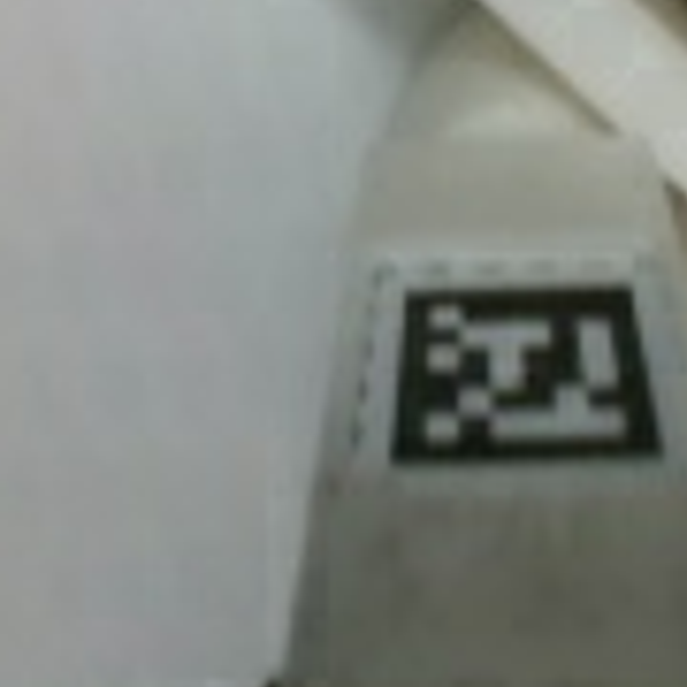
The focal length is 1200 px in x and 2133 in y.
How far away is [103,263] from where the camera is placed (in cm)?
16.5

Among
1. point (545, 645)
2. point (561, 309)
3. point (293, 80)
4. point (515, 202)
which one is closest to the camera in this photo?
point (545, 645)

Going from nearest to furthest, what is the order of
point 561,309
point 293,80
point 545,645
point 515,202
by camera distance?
point 545,645
point 561,309
point 515,202
point 293,80

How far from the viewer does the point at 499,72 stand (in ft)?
0.440

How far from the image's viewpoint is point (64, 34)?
0.159 m

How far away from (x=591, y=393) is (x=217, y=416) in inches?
3.56

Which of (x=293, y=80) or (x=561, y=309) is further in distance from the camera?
(x=293, y=80)

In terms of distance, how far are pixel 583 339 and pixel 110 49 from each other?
0.087m

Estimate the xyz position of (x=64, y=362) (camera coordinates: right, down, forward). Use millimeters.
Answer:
(-38, 1, 169)

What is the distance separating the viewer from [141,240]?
6.44 inches

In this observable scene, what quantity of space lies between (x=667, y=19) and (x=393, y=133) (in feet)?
0.115

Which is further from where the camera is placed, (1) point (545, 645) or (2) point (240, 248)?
(2) point (240, 248)

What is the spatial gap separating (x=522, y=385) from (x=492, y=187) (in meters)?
0.035

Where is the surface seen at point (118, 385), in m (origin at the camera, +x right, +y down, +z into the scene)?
(-0.030, 0.003, 0.169)

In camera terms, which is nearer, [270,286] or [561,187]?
[561,187]

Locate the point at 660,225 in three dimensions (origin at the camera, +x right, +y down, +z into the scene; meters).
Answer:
(0.026, -0.005, 0.098)

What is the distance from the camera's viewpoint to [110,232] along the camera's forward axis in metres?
0.164

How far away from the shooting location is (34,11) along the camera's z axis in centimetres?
15.9

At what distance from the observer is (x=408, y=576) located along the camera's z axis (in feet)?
0.243

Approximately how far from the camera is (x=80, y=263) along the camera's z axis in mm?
165

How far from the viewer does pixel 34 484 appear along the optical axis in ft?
0.569
